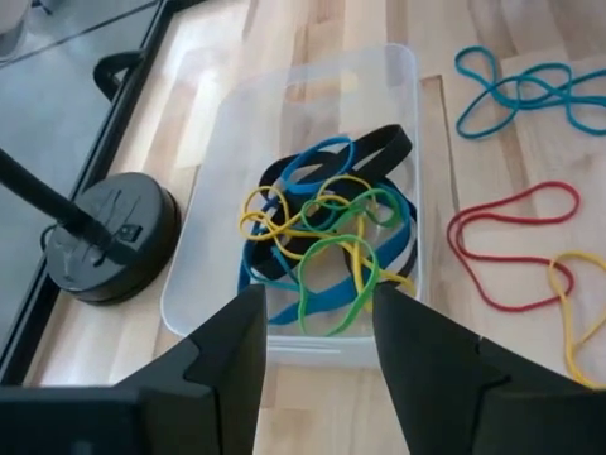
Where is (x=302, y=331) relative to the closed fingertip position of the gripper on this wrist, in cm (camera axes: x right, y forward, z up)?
(-0.6, 16.1, -4.9)

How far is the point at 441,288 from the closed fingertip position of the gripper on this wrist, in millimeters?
166

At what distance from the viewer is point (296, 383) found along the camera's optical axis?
0.26 meters

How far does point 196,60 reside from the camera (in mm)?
509

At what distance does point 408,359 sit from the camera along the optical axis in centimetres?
8.3

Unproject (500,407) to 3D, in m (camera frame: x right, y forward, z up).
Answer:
(0.026, 0.055, -0.024)

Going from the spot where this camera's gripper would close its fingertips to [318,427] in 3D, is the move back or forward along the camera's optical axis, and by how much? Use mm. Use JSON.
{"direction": "forward", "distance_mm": 128}

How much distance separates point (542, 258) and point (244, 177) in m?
0.24

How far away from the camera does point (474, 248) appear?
10.24 inches

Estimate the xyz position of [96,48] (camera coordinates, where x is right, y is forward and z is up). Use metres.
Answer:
(-1.456, 2.802, 1.258)

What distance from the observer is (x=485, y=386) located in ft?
0.19

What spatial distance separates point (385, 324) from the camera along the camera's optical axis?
0.313 ft

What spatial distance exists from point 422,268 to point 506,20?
0.783 feet

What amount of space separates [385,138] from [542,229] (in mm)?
125

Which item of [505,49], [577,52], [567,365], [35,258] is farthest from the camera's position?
[35,258]

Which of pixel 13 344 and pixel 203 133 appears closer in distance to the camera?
pixel 13 344

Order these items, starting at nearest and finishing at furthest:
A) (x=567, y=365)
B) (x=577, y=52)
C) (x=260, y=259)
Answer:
(x=567, y=365), (x=260, y=259), (x=577, y=52)

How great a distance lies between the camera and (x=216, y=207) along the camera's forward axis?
36.2cm

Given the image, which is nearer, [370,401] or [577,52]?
[370,401]

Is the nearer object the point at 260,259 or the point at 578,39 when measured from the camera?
the point at 260,259

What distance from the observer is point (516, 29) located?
0.34m

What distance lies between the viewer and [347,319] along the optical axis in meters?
0.24

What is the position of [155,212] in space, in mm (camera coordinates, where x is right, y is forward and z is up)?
(-126, 344, 12)

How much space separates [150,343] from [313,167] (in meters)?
0.19

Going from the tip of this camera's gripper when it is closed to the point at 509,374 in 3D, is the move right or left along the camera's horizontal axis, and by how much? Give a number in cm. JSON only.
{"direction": "right", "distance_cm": 2.6}

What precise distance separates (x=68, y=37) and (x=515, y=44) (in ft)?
12.05

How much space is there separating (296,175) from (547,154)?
6.98 inches
